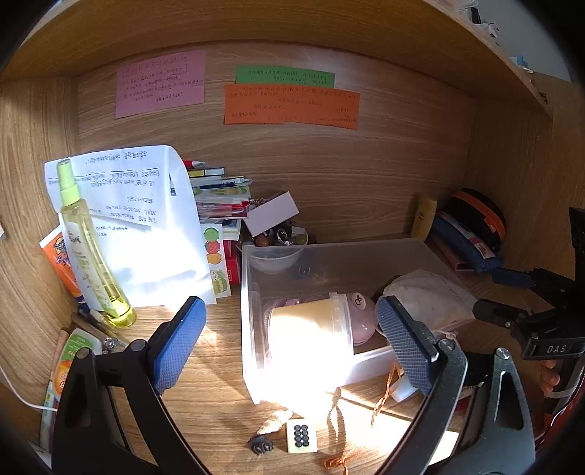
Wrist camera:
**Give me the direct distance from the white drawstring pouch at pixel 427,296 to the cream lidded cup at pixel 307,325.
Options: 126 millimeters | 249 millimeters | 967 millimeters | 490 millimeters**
126 millimeters

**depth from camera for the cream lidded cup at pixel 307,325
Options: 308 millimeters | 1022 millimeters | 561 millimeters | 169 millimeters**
169 millimeters

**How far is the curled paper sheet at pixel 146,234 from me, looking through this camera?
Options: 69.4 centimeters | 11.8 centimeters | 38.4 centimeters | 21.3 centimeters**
21.3 centimeters

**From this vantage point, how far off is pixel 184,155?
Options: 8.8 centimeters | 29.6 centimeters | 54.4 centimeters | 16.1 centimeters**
29.6 centimeters

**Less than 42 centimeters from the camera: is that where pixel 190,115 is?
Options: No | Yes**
Yes

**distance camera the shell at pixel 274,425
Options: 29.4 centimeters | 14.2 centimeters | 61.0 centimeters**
14.2 centimeters

